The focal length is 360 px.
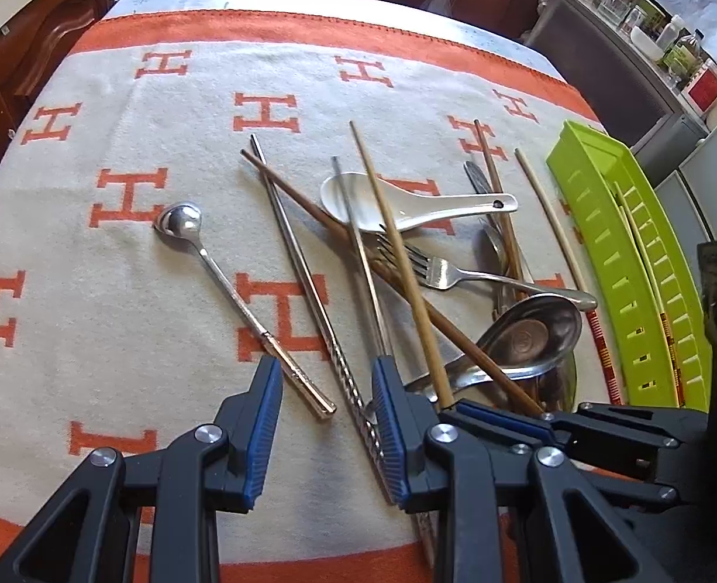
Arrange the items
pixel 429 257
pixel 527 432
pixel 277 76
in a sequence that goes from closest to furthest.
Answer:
pixel 527 432 → pixel 429 257 → pixel 277 76

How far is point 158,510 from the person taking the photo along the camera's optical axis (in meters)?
0.052

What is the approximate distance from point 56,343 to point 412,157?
247 millimetres

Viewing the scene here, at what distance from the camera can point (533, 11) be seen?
797 mm

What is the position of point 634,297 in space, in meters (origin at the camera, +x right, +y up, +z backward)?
(0.205, -0.008, -0.208)

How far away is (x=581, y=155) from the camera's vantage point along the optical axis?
246 mm

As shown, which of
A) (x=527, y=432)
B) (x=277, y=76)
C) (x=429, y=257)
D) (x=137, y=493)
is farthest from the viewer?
(x=277, y=76)

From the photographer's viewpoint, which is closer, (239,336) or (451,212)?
(239,336)

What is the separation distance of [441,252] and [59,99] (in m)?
0.317

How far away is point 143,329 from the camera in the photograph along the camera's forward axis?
148 millimetres

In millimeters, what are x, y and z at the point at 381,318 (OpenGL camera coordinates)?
(11, -14, -182)

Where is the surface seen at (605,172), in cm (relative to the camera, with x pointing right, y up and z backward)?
(27.8, 12.5, -31.5)

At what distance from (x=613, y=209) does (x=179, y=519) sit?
30.4 cm

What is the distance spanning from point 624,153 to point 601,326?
0.212 m

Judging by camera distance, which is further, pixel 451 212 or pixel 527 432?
pixel 451 212

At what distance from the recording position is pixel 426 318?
169mm

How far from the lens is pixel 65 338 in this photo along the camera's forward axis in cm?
13.3

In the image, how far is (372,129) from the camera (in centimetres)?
24.0

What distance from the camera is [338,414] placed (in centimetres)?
15.9

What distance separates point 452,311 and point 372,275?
49 mm

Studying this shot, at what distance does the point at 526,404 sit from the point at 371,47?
1.095ft

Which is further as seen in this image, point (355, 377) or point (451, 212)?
point (451, 212)

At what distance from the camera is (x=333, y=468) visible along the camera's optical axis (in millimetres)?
148
